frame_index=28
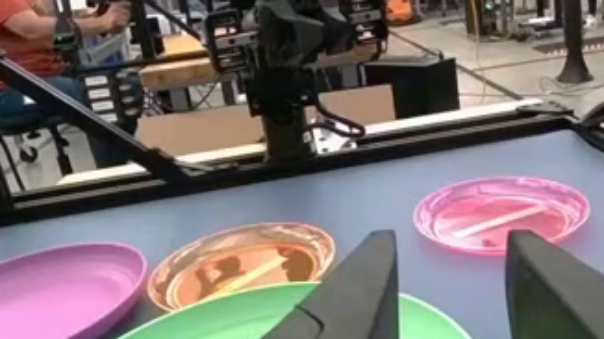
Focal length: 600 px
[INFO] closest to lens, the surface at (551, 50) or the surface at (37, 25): the surface at (37, 25)
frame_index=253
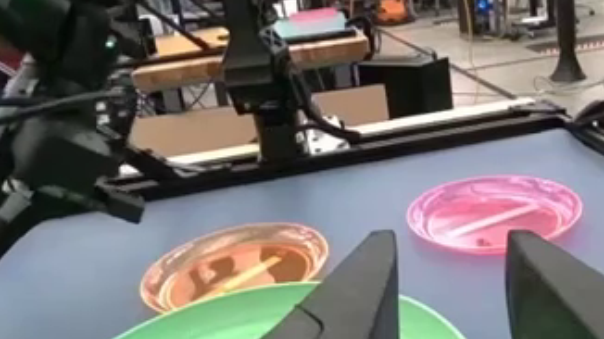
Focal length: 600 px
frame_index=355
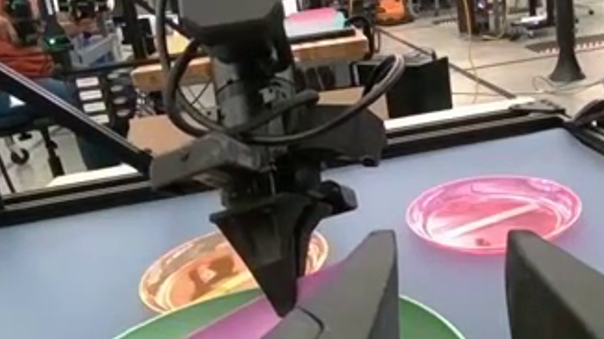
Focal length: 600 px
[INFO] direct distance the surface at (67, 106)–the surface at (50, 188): 0.1 m
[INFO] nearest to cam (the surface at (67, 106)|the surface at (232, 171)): the surface at (232, 171)
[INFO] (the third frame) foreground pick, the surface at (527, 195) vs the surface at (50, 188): the surface at (527, 195)
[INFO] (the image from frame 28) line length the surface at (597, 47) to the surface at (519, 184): 4.3 m
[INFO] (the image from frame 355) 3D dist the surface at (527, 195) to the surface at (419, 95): 2.1 m
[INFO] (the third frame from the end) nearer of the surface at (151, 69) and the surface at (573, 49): the surface at (151, 69)
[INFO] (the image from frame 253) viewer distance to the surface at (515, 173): 0.7 m
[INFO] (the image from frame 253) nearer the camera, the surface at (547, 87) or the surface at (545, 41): the surface at (547, 87)
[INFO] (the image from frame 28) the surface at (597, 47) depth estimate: 4.3 m
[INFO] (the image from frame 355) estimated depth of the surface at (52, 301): 0.6 m
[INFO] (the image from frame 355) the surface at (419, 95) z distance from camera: 2.6 m
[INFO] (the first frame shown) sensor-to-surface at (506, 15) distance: 4.6 m
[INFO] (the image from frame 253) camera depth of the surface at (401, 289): 0.5 m
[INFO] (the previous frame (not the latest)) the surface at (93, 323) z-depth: 0.5 m
